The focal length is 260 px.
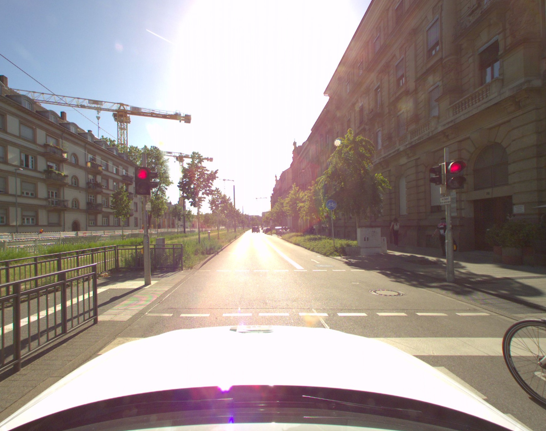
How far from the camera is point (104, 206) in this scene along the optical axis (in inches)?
1654

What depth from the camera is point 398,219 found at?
18194 mm

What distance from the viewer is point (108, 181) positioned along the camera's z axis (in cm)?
4342

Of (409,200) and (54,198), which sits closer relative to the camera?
(409,200)

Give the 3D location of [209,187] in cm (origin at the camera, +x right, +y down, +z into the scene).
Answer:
(-412, -176, 1660)

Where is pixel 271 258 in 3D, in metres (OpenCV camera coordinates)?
(-0.15, 2.15, 13.08)

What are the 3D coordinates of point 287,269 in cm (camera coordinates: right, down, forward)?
(47, 196, 951)

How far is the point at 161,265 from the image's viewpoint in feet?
31.3

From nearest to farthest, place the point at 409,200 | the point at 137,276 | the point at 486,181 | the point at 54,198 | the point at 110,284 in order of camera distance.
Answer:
the point at 110,284 → the point at 137,276 → the point at 486,181 → the point at 409,200 → the point at 54,198

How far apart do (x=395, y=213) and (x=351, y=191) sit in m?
7.10

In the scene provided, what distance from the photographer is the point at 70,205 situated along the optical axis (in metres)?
33.4

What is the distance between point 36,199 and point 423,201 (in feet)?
125

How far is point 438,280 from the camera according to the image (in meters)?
7.56

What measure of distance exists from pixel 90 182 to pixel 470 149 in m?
45.5

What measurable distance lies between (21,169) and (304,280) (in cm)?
3449

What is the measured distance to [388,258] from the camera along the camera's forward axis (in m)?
12.6

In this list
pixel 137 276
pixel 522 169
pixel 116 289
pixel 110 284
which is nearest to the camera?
pixel 116 289

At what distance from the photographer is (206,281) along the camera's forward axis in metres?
7.24

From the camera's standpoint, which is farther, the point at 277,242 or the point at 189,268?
the point at 277,242

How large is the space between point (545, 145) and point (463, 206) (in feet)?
13.6

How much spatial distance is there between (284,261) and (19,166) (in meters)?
32.0

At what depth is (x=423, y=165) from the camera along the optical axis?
17.2 meters

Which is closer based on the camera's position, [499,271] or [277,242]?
[499,271]
